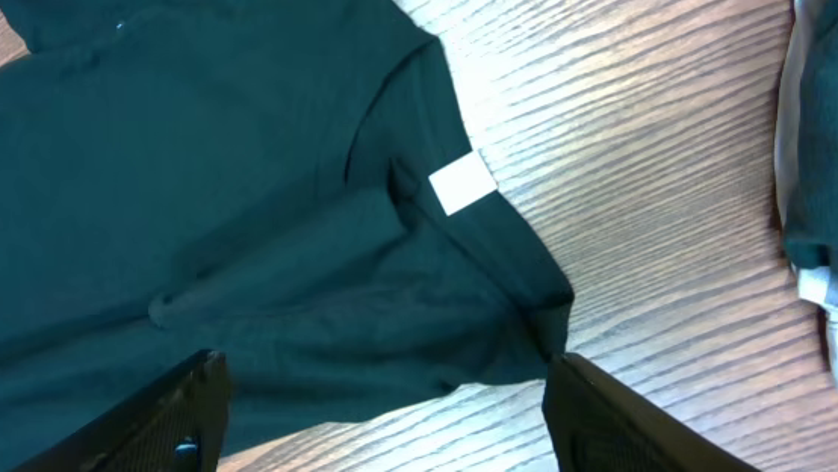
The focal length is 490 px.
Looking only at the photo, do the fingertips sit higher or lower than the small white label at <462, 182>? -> lower
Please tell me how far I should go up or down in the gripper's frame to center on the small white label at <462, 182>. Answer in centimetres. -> down by 4.6 cm
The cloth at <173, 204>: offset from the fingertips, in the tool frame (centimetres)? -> left by 15.2 cm, down by 7.8 cm, forward by 24.0 cm
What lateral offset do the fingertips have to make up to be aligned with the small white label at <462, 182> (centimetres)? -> right by 4.5 cm
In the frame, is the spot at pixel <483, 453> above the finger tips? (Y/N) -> N
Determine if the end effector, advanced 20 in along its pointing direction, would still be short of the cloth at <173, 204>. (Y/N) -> N
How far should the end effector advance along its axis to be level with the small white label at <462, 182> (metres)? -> 0.208 m
